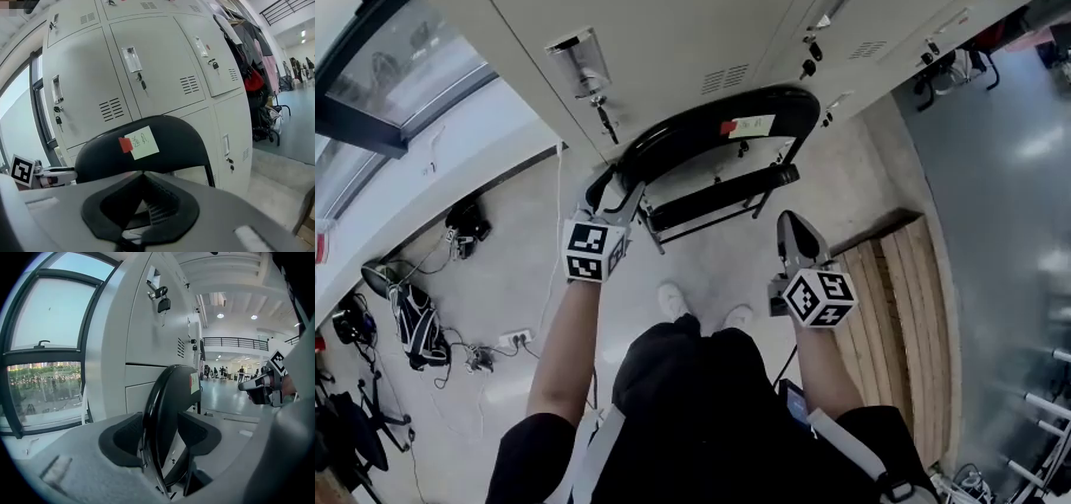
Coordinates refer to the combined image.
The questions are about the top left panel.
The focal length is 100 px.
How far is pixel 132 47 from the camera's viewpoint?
0.892ft

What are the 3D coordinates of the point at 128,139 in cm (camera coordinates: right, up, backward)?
(-8.0, -3.8, -25.7)

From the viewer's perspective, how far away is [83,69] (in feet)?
0.774

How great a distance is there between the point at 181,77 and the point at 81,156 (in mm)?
418

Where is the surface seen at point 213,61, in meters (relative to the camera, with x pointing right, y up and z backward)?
(0.250, 0.275, -0.350)

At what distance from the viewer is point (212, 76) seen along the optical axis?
1.161 feet

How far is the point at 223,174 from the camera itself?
0.420 meters

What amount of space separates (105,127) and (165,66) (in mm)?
289

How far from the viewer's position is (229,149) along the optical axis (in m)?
0.414

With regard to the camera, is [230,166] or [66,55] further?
[230,166]

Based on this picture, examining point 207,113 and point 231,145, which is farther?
point 231,145

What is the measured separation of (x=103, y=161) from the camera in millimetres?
233

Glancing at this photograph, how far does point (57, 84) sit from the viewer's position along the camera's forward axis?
21.3cm

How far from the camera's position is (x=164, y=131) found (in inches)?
10.62

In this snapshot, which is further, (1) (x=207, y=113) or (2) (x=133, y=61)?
(1) (x=207, y=113)

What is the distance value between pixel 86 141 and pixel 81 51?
0.319 meters

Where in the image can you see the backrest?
[149,139]

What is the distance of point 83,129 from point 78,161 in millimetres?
102
